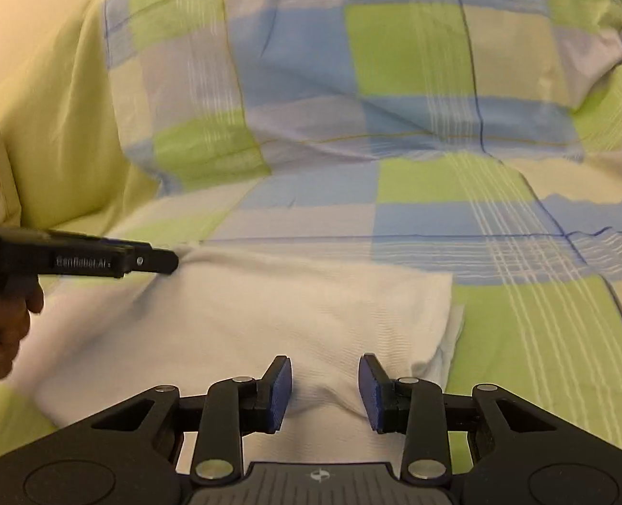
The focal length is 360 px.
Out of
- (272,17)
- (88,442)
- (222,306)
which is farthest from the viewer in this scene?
(272,17)

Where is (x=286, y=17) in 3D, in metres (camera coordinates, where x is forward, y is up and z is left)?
(0.426, 0.335, 0.038)

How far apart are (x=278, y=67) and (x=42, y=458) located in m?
0.508

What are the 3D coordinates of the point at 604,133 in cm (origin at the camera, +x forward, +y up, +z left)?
(35.8, 18.3, -41.1)

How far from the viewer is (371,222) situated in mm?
331

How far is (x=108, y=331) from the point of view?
209mm

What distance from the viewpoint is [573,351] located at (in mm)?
151

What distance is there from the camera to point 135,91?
495mm

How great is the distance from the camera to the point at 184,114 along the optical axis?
0.501 metres

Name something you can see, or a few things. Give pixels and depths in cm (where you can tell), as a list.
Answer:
- small patterned cushion [4,185]
- checked bedsheet [420,103]: 46.4 cm
- white garment [248,313]: 19.2 cm

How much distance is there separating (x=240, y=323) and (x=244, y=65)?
41.5 cm

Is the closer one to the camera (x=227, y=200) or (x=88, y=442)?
(x=88, y=442)

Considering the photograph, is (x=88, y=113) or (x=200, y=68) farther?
(x=88, y=113)

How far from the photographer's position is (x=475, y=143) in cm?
47.7

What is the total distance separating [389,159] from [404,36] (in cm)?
18.8

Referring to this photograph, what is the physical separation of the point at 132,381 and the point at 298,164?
16.32 inches

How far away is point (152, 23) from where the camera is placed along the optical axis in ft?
1.441

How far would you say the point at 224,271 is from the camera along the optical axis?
0.821 ft
